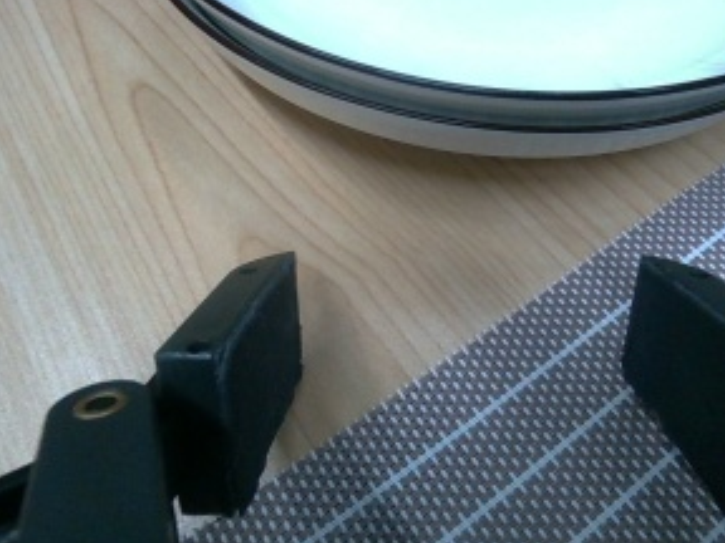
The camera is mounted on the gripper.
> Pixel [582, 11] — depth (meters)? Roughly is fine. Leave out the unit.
0.14
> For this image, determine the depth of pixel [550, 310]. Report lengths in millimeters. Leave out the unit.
108
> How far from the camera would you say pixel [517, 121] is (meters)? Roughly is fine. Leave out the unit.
0.09
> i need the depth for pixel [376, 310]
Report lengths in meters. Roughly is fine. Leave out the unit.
0.11
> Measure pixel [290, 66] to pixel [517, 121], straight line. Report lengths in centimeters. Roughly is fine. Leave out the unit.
4
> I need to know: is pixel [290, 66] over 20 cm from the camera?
No.
